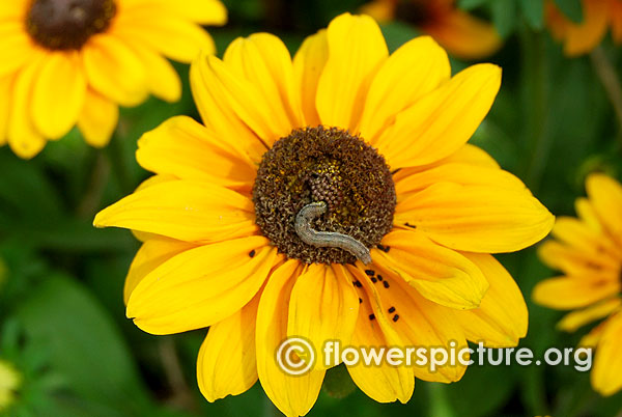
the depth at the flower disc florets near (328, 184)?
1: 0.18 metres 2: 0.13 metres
1: 0.18 metres
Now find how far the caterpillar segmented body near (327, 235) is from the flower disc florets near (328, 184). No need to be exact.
0.01 metres
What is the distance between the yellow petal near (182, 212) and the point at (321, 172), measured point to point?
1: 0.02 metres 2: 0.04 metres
1: 0.02 metres
